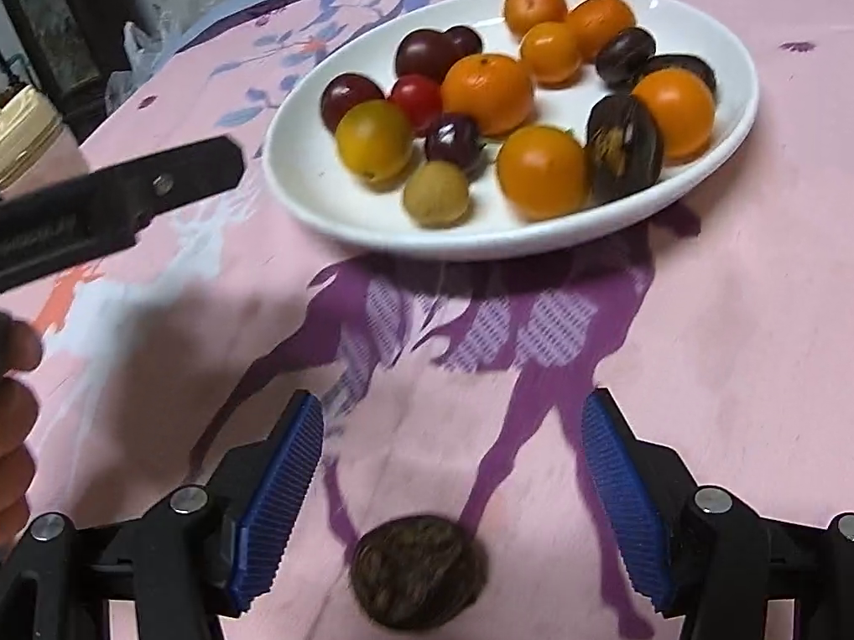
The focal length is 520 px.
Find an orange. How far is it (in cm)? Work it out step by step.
Position in the image: (490, 88)
Opposite edges: (441, 94), (533, 94)
Size in pixels = 533 − 441 = 92 px
Real size ≈ 4.4 cm
Distance from the camera = focal length × real size / size in pixels = 520 × 4.4 / 92 = 24.9 cm
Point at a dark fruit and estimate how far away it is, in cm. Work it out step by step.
Position in the image: (346, 91)
Opposite edges: (321, 113), (370, 79)
Size in pixels = √((370 − 321)² + (113 − 79)²) = 60 px
Real size ≈ 3.2 cm
Distance from the camera = focal length × real size / size in pixels = 520 × 3.2 / 60 = 27.7 cm
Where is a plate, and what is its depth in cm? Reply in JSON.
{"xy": [304, 167], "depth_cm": 26.0}
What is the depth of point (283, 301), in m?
0.224
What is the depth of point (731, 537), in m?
0.064
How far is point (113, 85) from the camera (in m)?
1.056
